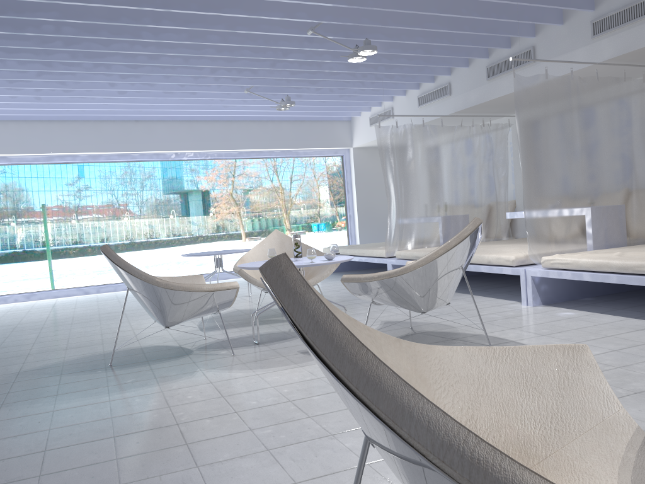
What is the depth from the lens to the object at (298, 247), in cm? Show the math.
Edge pixels: (296, 233), (298, 258)
Actual size across the line of sight ≈ 18.4 cm
Size in pixels = √((298 − 296)² + (258 − 233)²) = 25 px
Focal length ≈ 560 px
Distance = focal length × actual size ÷ size in pixels = 560 × 18.4 ÷ 25 = 412.2 cm
